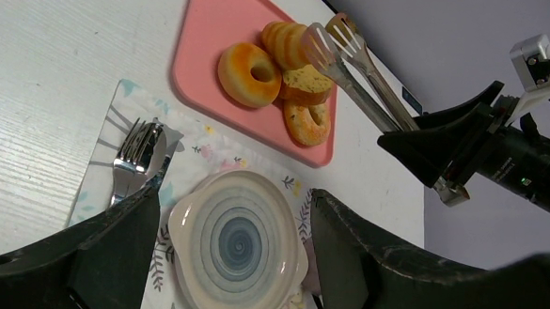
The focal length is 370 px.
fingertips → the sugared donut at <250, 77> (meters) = 0.343
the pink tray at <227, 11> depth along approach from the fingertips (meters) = 0.402
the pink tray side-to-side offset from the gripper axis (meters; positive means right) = -0.024
